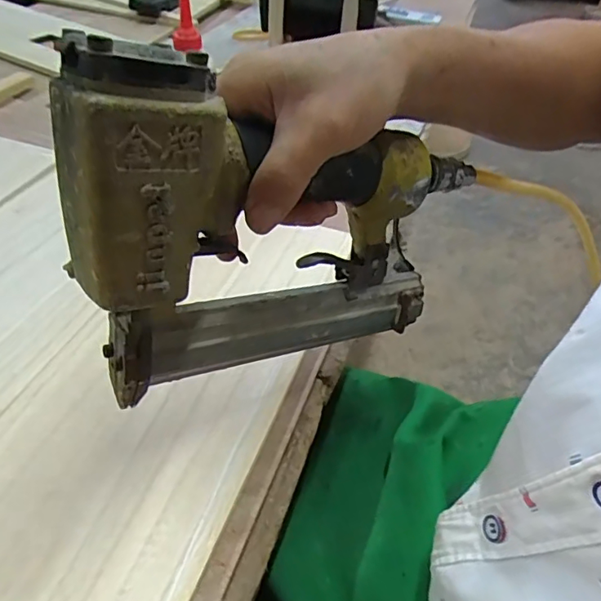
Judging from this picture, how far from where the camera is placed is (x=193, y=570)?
0.853ft

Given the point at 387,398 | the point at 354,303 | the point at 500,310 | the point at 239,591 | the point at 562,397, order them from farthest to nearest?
the point at 500,310, the point at 387,398, the point at 354,303, the point at 239,591, the point at 562,397

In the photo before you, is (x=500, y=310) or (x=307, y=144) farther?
(x=500, y=310)

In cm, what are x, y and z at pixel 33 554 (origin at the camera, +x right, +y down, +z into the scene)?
(-13.2, 12.6, 26.1)

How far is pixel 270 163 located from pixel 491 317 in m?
1.386

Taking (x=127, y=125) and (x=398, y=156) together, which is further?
(x=398, y=156)

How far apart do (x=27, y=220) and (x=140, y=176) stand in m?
0.317

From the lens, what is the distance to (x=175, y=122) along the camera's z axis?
7.68 inches

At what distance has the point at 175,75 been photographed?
0.193 metres

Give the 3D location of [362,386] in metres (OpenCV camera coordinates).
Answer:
(0.057, 0.080, 0.488)

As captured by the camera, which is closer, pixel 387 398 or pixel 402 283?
pixel 402 283

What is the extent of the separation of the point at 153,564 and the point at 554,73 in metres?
0.354

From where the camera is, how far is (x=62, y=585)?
0.251 meters

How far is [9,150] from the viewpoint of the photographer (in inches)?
20.68

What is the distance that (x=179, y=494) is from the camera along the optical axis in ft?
0.948

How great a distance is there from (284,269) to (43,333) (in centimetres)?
18.2

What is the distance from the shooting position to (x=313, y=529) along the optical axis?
0.387 m

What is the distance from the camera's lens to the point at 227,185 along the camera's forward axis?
23.6 centimetres

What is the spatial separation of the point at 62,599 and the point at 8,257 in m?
0.273

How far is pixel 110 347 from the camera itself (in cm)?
26.4

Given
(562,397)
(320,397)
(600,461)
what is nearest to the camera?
(600,461)

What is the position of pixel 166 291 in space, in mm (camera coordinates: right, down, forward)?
(-58, -4, 229)

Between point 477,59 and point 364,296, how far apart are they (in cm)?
15.0
